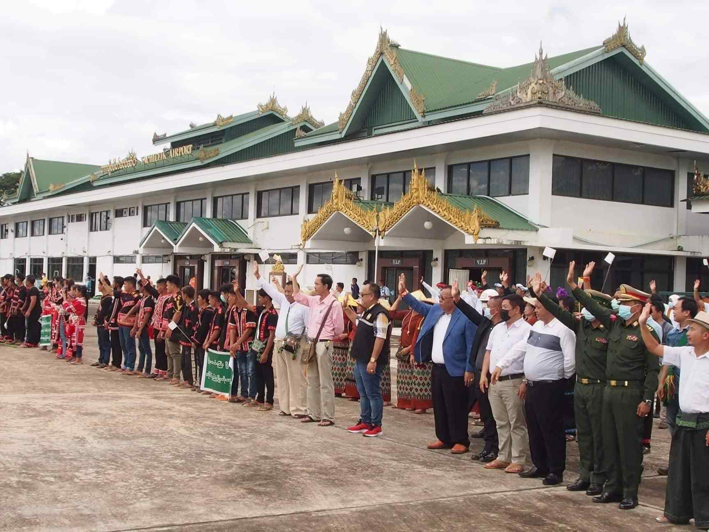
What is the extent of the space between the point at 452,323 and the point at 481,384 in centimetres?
103

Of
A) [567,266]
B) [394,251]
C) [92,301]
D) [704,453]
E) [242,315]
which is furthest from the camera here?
[92,301]

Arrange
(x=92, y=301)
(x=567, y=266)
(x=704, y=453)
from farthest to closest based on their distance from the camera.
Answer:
(x=92, y=301), (x=567, y=266), (x=704, y=453)

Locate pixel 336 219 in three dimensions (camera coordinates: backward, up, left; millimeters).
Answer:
(-28469, 1621, 636)

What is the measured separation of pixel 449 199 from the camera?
24188mm

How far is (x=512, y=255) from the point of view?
80.7 ft

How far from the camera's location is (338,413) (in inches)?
474

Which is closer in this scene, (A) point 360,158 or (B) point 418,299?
(B) point 418,299

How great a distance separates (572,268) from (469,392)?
3.01 meters

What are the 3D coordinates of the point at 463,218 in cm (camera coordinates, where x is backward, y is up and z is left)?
(-2306, 135, -308)

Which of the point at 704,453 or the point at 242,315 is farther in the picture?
the point at 242,315

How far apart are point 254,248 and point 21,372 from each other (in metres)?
21.2

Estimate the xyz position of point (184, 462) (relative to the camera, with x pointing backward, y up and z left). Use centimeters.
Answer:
(-838, -201, 174)

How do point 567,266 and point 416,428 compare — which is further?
point 567,266

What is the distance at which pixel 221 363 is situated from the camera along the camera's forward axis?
13.0m

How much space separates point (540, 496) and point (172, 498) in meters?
3.35

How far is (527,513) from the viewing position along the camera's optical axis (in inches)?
276

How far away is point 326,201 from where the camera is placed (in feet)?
105

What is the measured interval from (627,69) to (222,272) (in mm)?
20685

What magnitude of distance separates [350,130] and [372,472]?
1000 inches

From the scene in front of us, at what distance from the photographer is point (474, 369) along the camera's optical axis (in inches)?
368

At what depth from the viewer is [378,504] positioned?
7078 millimetres

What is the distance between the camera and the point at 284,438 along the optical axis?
988cm
